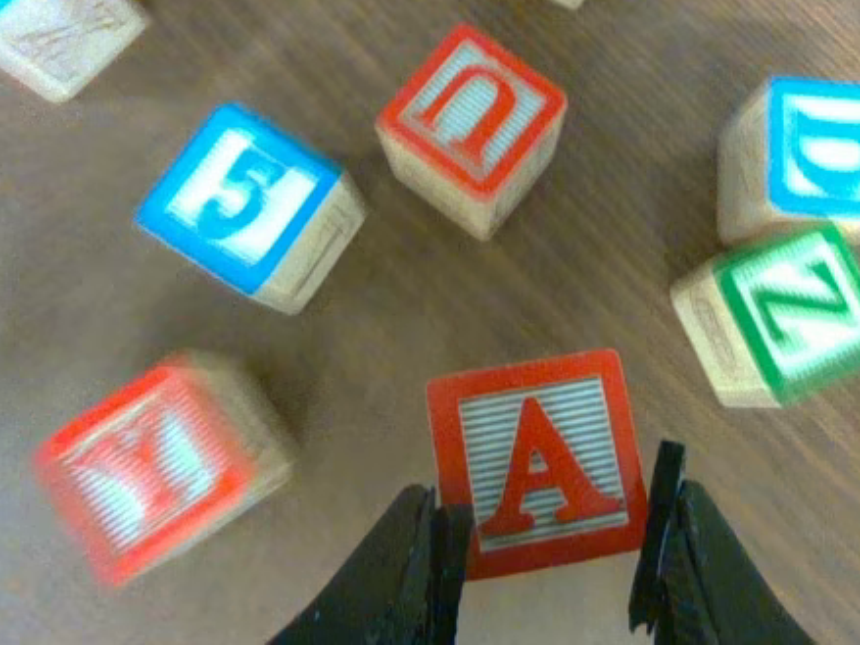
Input: How wide is the block located at (253, 206) where the fingers would close on it? (Unit: mm) Roughly is fine. Leave out the unit.
Output: 39
Input: Say the depth of the blue-faced cube located at (815, 138). (Unit: mm) Roughly is fine. Leave out the unit.
Output: 136
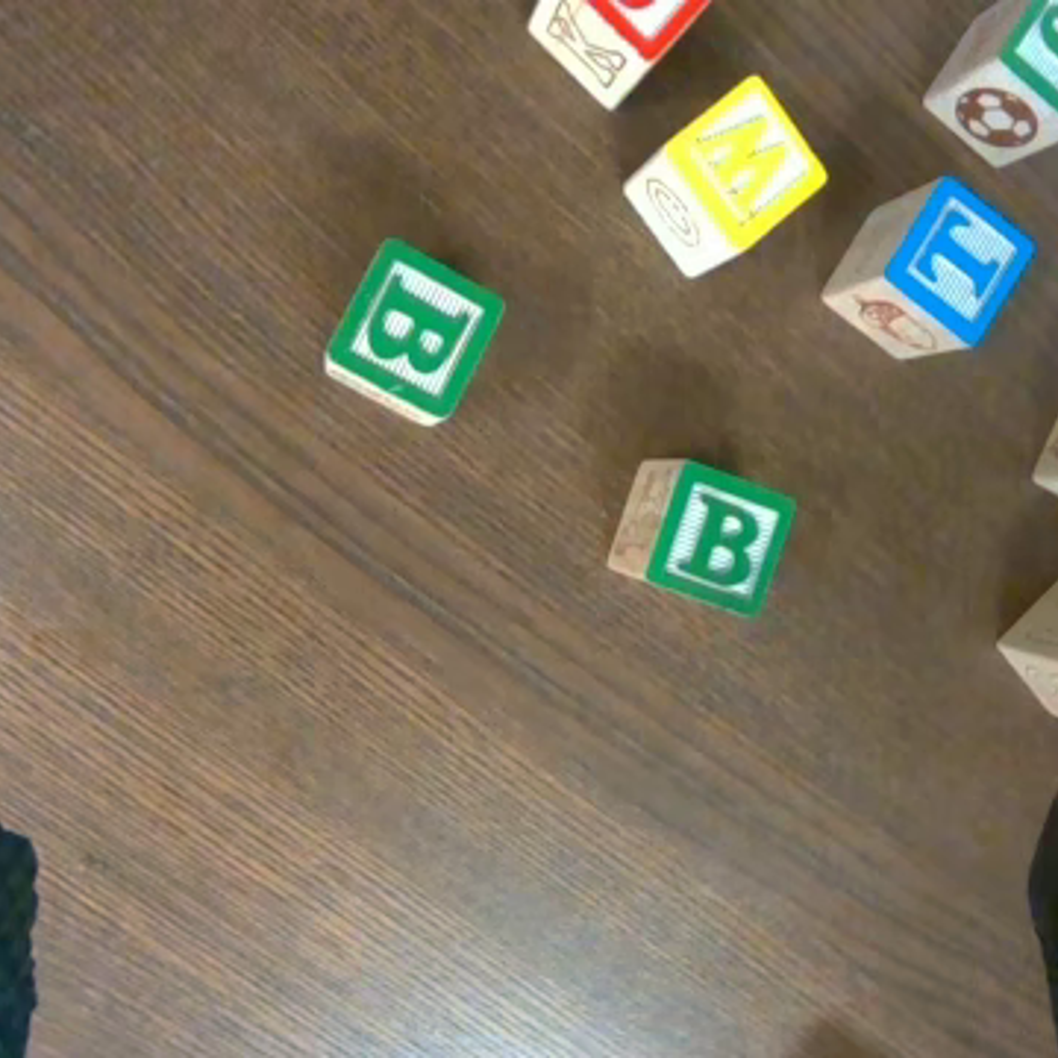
Input: Say the depth of the block located at (733, 174). (Unit: mm) Roughly is fine. Leave out the unit.
Output: 216
